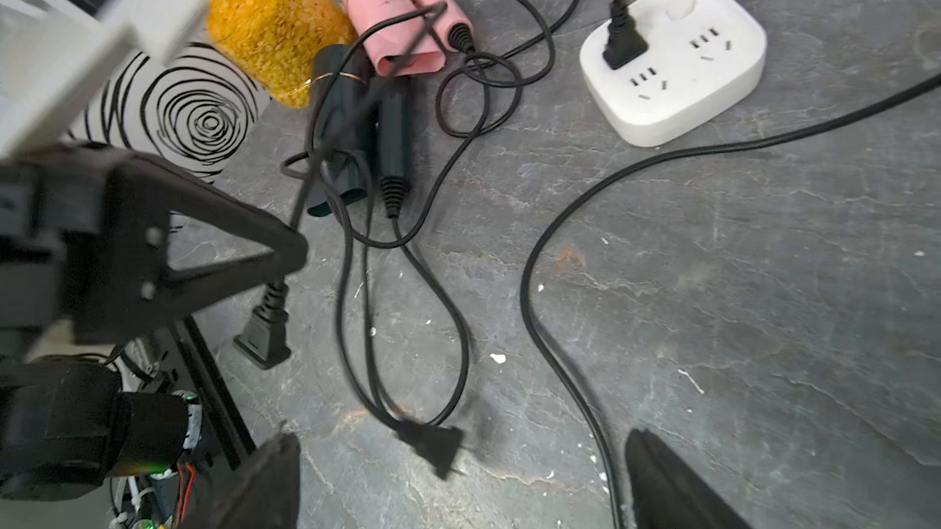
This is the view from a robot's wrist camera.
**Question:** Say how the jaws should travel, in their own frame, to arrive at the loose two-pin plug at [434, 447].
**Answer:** 2.1 cm to the left; 16.3 cm down; 12.0 cm forward

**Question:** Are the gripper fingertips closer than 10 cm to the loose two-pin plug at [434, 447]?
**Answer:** Nope

